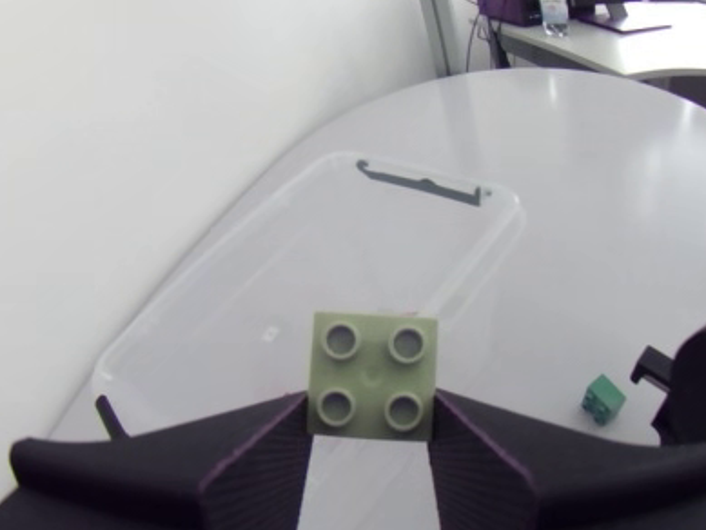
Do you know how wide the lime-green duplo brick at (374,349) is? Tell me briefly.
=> About 2.9cm, judging by the image.
